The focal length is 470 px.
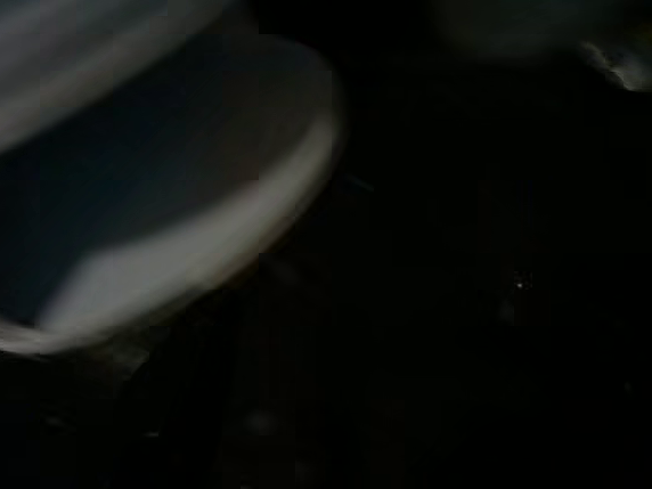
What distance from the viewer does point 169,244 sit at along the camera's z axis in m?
0.200

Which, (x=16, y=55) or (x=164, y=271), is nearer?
(x=16, y=55)

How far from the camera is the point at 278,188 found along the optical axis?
20.1 cm

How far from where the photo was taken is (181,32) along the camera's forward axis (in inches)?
5.32

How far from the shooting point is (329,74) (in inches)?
9.73

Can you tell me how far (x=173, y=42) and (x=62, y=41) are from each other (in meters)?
0.029

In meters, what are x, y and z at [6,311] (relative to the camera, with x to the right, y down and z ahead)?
(-0.125, 0.026, 0.184)

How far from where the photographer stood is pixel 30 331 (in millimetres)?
189

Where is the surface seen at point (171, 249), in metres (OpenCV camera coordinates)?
(-0.065, 0.002, 0.198)

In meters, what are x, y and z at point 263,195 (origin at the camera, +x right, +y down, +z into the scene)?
(-0.027, -0.021, 0.202)

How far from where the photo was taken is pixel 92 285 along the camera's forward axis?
19.8 cm

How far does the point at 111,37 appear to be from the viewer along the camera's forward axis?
0.123 metres

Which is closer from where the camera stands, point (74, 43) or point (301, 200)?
point (74, 43)

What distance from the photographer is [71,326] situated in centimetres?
19.1

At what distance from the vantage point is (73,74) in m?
0.123

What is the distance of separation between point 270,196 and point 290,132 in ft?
0.137

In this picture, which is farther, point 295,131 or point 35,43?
point 295,131

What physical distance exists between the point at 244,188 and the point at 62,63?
0.096 meters

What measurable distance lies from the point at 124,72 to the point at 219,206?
8.2 centimetres

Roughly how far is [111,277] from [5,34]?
10.6cm

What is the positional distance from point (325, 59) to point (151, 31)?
149 mm
